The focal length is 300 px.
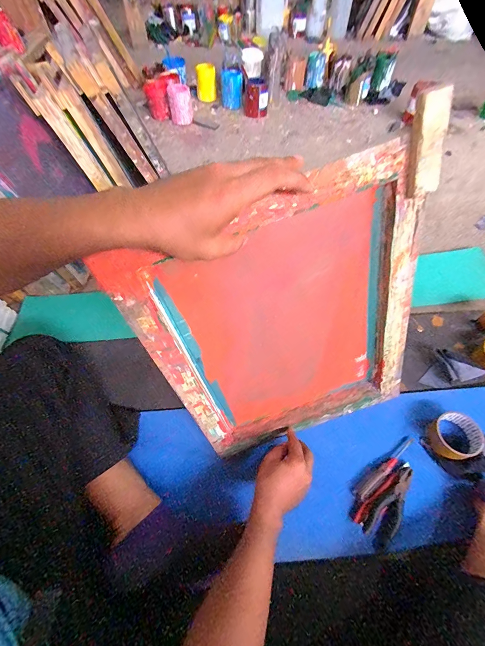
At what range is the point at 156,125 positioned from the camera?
4.763 ft

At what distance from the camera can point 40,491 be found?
65.2 cm

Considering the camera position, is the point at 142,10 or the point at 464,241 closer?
the point at 464,241

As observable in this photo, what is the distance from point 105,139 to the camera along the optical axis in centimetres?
80.9

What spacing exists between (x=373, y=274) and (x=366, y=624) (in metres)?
0.486

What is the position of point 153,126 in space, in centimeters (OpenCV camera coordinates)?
(-42.6, -94.8, 145.6)

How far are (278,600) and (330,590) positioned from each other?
0.082 metres

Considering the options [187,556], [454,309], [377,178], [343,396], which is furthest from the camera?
[454,309]

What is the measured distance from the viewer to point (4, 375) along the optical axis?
69.9cm

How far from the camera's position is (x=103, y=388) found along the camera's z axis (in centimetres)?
76.9

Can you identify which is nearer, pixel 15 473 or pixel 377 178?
pixel 377 178

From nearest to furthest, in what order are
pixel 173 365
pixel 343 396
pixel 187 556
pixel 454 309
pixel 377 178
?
pixel 377 178
pixel 173 365
pixel 187 556
pixel 343 396
pixel 454 309

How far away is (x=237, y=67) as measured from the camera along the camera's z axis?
1359 mm

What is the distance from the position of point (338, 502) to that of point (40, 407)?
27.05 inches

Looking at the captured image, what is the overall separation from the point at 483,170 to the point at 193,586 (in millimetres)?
1507

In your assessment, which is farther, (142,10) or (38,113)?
(142,10)

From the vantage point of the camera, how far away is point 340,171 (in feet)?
1.010

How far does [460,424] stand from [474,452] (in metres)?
0.053

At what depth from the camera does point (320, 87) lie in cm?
151.0

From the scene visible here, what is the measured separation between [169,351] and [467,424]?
585 mm

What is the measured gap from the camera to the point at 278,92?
1488mm

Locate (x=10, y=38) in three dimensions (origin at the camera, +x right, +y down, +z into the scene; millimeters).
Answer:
(-880, -1079, 1148)

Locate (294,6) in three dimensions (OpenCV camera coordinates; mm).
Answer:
(320, -1948, 1859)
